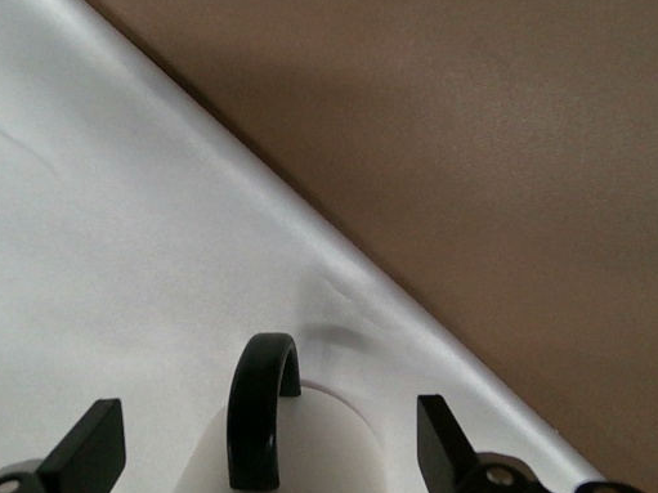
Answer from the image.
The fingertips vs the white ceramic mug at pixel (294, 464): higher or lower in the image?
higher

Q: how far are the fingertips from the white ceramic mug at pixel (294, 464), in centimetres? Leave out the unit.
2.6

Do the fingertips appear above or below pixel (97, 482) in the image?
above

